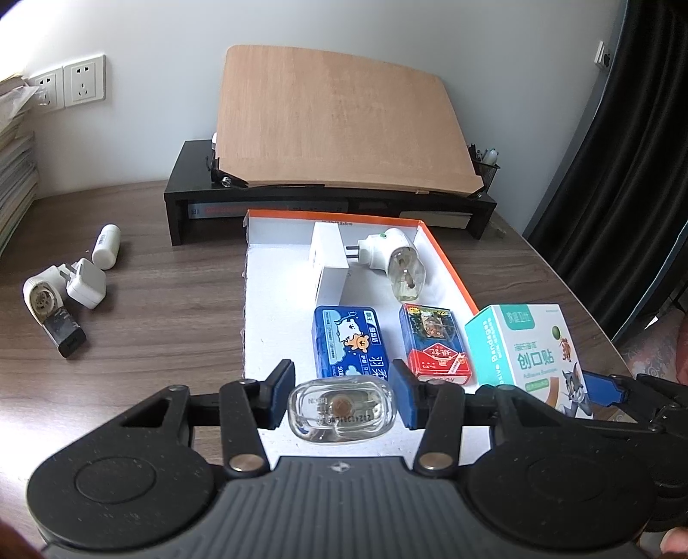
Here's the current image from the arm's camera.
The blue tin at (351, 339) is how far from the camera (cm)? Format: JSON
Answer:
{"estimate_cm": 27.4}
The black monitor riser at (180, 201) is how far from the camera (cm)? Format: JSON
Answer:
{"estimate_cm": 34.7}
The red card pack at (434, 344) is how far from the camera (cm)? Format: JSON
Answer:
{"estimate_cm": 30.6}
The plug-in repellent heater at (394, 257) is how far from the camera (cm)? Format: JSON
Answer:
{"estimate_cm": 35.9}
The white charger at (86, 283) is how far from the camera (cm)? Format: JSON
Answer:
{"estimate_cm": 25.2}
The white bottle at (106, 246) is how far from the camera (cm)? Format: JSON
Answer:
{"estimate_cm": 30.2}
